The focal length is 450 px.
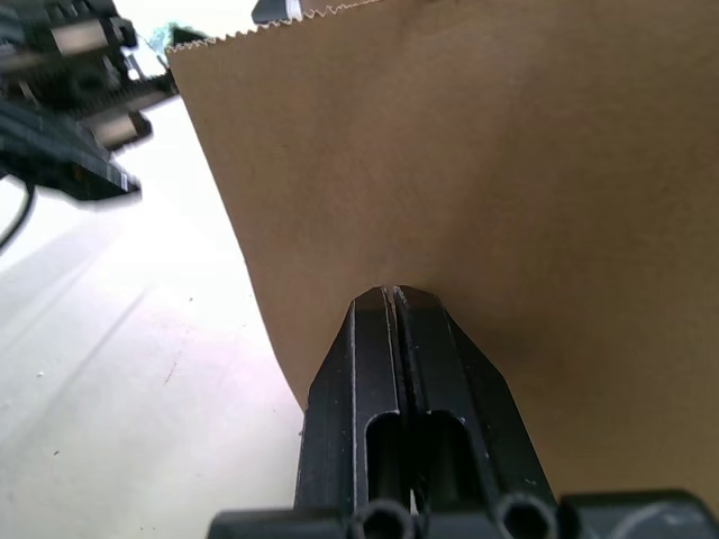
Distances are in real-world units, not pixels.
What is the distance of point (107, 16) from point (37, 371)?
193mm

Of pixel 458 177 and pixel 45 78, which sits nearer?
pixel 458 177

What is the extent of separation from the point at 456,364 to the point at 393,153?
0.041 m

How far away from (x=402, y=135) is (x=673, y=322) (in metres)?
0.058

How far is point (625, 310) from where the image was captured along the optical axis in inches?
3.06

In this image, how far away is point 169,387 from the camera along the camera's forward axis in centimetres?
21.7

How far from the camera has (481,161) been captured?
0.077m

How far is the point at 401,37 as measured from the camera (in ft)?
0.238

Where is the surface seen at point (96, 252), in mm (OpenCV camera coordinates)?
(-181, -13, 308)

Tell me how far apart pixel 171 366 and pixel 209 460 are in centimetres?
6.1

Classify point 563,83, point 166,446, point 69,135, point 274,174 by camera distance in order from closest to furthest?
point 563,83 → point 274,174 → point 69,135 → point 166,446

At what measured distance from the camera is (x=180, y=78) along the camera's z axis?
0.300 ft

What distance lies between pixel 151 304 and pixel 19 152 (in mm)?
139

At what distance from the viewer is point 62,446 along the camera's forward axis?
0.675ft

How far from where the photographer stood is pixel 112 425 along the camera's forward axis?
0.209 m

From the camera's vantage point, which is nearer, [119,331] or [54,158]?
[54,158]

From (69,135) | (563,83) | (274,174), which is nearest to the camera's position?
(563,83)

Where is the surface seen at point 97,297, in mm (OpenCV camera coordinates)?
(-162, 16, 276)

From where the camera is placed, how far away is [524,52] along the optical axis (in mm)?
65

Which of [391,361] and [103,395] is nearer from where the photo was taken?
[391,361]

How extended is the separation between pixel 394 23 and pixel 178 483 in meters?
0.186

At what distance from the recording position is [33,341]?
26.1 cm

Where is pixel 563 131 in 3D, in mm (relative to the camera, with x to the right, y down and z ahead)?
(32, -22, 68)
